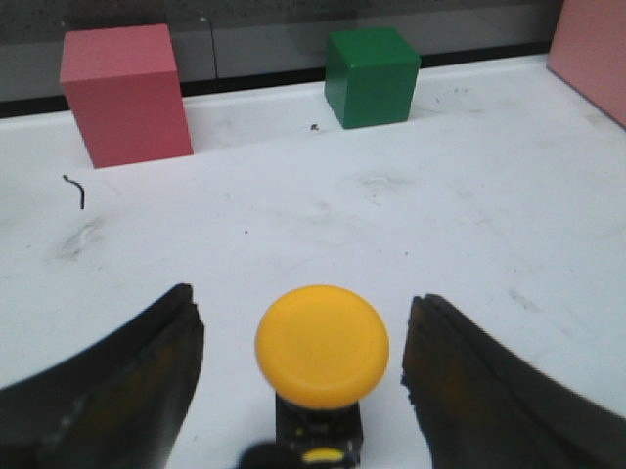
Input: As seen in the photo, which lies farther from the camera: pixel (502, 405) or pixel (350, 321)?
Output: My answer is pixel (350, 321).
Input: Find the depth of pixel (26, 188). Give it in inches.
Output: About 10.9 inches.
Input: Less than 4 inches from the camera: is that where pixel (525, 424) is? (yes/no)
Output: Yes.
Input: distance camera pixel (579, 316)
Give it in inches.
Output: Close to 9.0 inches.
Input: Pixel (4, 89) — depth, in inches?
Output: Roughly 12.6 inches from the viewpoint.
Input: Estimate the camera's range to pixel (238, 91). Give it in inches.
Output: Depth: 14.6 inches.
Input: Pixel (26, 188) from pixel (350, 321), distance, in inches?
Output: Approximately 9.0 inches.
